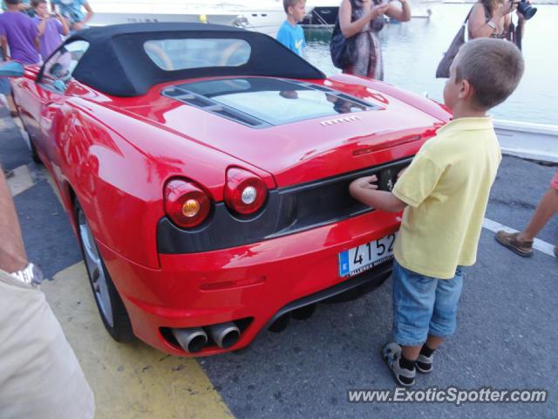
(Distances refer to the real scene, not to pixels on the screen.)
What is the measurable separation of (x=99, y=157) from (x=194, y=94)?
721mm

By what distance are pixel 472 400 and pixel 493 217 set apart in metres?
2.14

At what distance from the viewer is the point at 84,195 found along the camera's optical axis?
5.81ft

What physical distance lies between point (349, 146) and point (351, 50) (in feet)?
9.05

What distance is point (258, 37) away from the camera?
2963mm

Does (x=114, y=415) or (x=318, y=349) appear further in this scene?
(x=318, y=349)

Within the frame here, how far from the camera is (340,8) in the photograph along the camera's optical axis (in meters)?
3.82

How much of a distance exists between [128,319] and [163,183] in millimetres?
821

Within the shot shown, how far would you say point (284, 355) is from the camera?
6.67ft

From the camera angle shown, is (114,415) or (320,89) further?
(320,89)

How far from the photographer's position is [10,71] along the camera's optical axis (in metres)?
2.81

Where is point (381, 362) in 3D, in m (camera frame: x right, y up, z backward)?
(0.51, -0.77, -2.03)

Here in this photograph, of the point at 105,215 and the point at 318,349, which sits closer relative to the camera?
the point at 105,215

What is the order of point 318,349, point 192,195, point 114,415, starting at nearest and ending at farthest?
point 192,195, point 114,415, point 318,349

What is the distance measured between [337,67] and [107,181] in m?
3.45

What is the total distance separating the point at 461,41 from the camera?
446cm

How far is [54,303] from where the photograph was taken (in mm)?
2354

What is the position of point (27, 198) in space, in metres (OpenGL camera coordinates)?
(-2.29, 0.10, -3.68)

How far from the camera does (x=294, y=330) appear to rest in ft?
7.18

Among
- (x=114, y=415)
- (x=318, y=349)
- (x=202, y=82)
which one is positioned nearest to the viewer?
(x=114, y=415)

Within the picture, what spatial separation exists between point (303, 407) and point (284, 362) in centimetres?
26

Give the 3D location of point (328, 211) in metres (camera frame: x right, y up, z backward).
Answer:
(0.21, -0.01, -1.73)

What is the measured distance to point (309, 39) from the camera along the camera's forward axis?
24.7 metres
